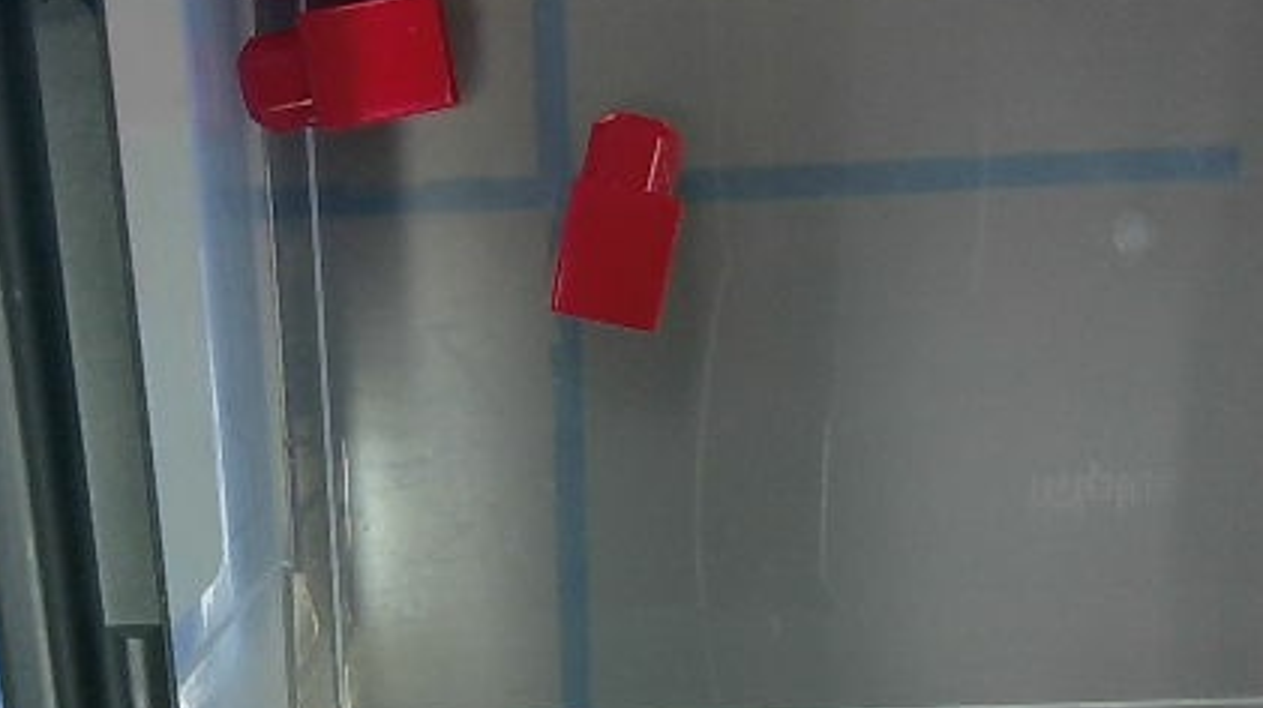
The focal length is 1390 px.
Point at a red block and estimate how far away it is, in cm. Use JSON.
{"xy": [619, 223], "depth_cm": 37.9}
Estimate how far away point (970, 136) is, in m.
0.41
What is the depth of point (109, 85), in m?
0.25
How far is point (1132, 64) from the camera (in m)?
0.41
